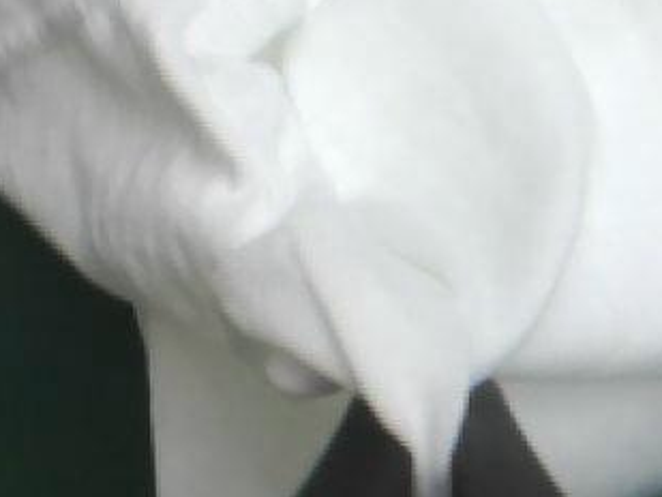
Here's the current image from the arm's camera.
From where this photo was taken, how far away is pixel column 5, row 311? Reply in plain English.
Pixel column 5, row 311 has a depth from the camera of 232mm.
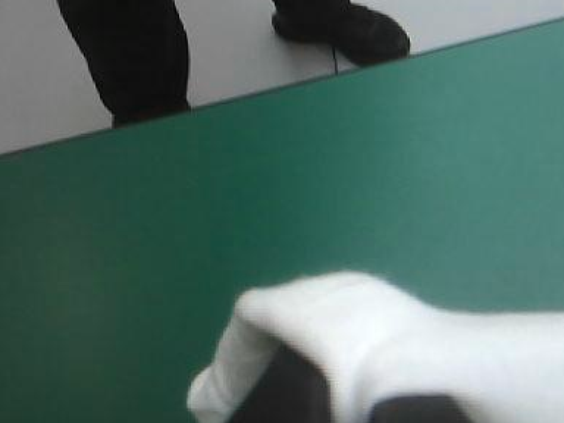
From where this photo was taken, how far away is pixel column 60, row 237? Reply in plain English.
Pixel column 60, row 237 has a depth from the camera of 467mm.
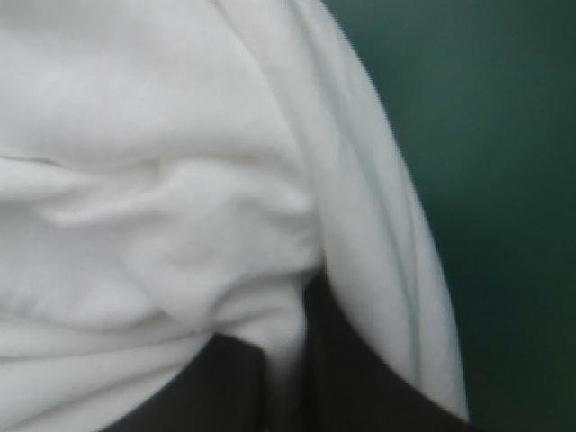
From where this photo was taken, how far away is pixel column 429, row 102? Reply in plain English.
Pixel column 429, row 102 has a depth from the camera of 116mm.
